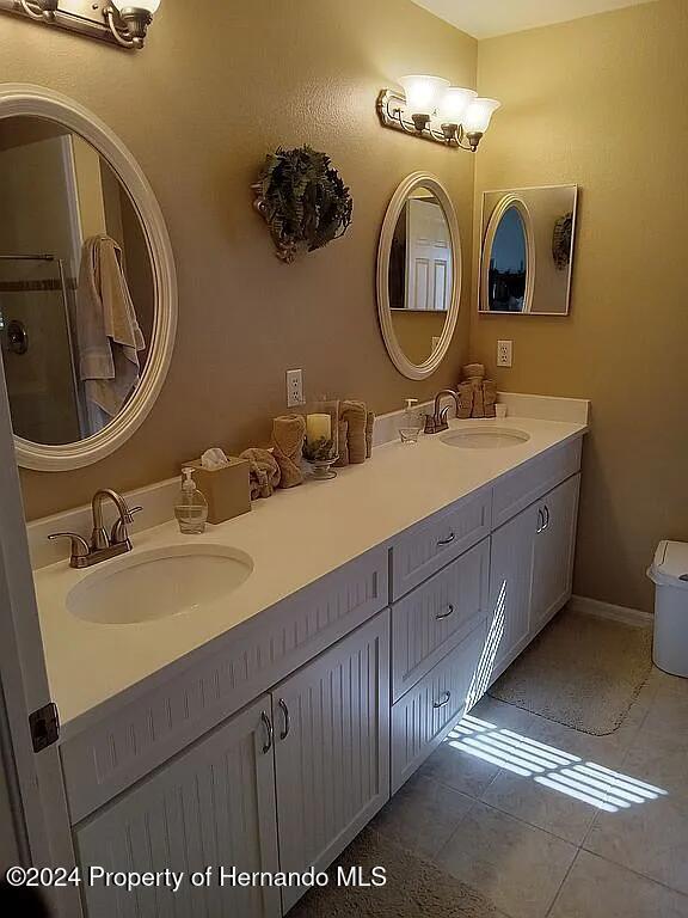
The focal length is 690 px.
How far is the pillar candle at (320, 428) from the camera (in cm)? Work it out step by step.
Opposite edges: (315, 413), (315, 442)
Real span ≈ 9.0 cm
Span in pixels = 442 − 413 = 29 px
Depth = focal length × real span / span in pixels = 690 × 9.0 / 29 = 214.1 cm
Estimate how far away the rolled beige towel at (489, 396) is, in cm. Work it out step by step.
Opposite edges: (490, 379), (490, 418)
Real span ≈ 16.8 cm
Span in pixels = 418 − 379 = 39 px
Depth = focal length × real span / span in pixels = 690 × 16.8 / 39 = 297.2 cm
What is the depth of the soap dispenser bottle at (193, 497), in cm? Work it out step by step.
Opposite edges: (190, 468), (189, 535)
Real span ≈ 16.5 cm
Span in pixels = √((190 − 189)² + (535 − 468)²) = 67 px
Depth = focal length × real span / span in pixels = 690 × 16.5 / 67 = 169.9 cm
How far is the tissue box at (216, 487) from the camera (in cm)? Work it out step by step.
Opposite edges: (231, 459), (231, 519)
Real span ≈ 15.5 cm
Span in pixels = 519 − 459 = 60 px
Depth = focal length × real span / span in pixels = 690 × 15.5 / 60 = 178.2 cm
